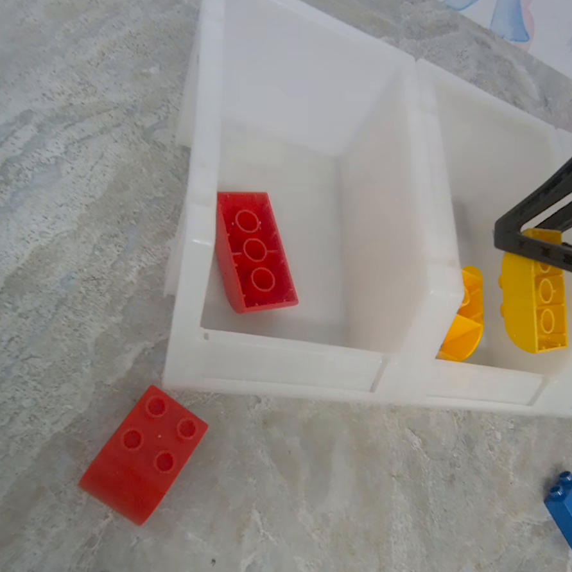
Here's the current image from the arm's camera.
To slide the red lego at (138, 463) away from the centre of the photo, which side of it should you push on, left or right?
Right.
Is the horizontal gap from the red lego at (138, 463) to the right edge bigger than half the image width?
Yes.
